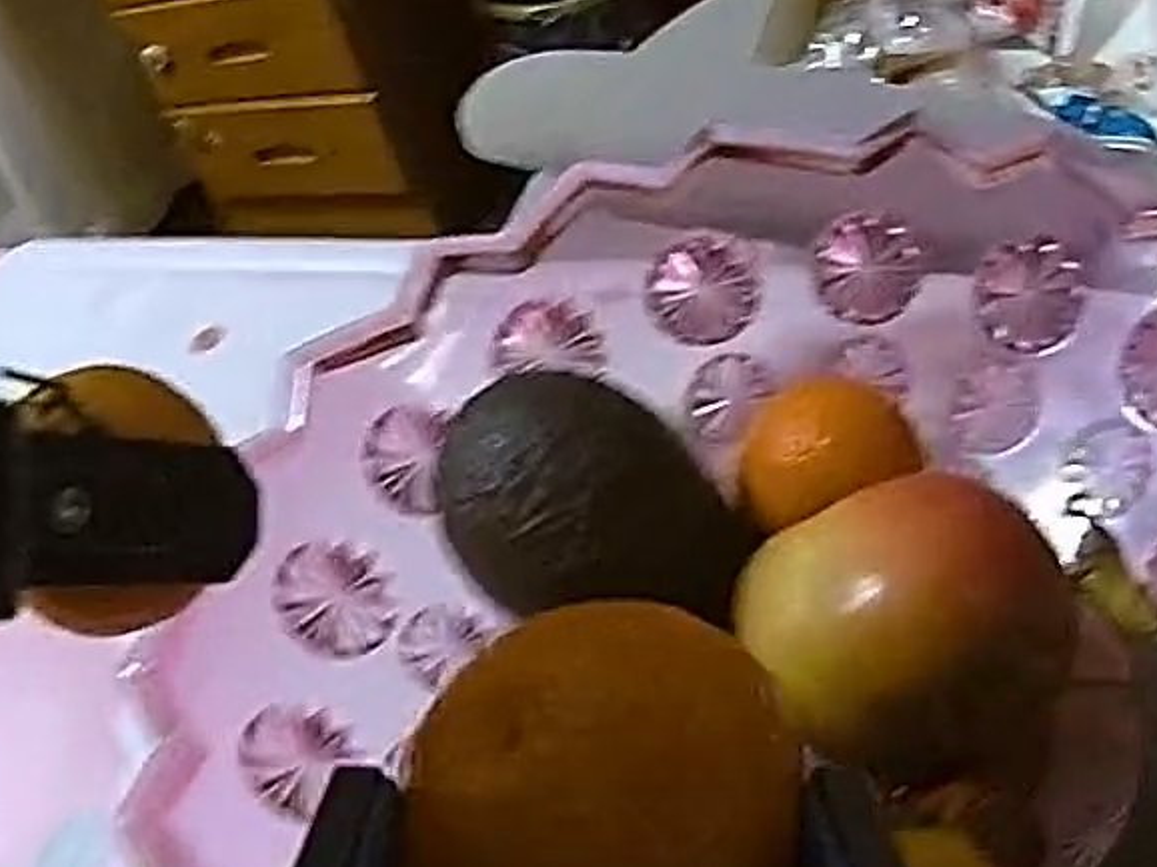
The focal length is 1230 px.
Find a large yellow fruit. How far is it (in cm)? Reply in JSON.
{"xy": [907, 623], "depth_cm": 21.9}
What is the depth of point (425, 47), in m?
1.387
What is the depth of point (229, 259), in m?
0.449
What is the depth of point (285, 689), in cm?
25.6
